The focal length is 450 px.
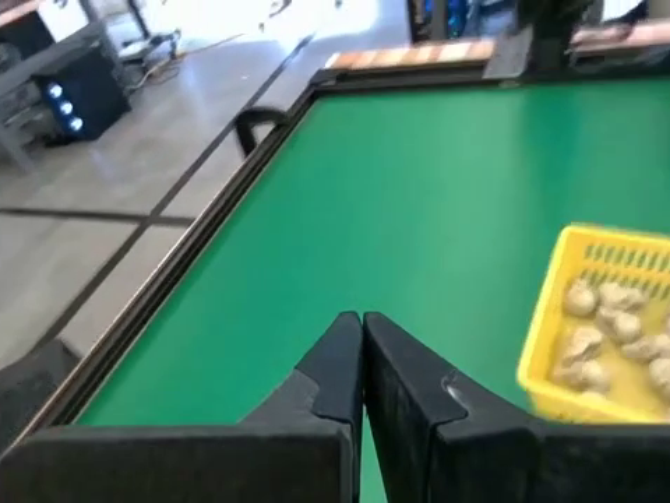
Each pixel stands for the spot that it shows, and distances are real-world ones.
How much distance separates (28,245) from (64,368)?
1.722 m

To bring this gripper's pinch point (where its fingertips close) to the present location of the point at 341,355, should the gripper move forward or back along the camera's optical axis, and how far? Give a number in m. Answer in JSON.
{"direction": "back", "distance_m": 0.029}

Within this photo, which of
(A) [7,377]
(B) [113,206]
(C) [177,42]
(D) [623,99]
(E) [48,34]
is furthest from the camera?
(C) [177,42]

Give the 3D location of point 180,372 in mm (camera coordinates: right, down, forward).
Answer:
(-143, 112, 411)

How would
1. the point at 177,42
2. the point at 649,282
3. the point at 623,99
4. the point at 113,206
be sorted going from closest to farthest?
1. the point at 649,282
2. the point at 623,99
3. the point at 113,206
4. the point at 177,42

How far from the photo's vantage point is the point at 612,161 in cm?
49.0

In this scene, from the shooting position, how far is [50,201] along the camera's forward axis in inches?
95.40

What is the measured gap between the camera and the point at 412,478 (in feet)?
0.223

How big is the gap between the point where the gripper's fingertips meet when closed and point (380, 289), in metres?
0.324

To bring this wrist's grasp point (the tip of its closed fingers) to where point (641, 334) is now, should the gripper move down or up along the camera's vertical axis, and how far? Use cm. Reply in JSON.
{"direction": "down", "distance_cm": 4.0}

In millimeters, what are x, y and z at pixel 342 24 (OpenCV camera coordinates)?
(53, -1678, 3353)

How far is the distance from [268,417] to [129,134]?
3.160m

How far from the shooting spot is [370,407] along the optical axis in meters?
0.093

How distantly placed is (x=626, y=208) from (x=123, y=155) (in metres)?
2.724

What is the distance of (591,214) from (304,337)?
0.977 feet

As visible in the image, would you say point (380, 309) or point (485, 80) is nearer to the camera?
point (380, 309)

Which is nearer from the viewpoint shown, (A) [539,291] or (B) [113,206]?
(A) [539,291]

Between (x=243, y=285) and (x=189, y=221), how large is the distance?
1.616 m

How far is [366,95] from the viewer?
732mm

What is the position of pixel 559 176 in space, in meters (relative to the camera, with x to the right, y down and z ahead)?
(0.239, -0.080, 0.491)

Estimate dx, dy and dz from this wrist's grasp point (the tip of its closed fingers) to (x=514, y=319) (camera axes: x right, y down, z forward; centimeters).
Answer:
(14.1, 3.6, 26.7)

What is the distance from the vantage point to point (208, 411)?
376 mm

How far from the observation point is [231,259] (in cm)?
51.2

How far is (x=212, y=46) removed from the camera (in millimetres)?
3727

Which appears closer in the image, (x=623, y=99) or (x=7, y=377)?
(x=623, y=99)

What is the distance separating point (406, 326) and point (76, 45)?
131.61 inches

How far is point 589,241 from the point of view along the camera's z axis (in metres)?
0.356
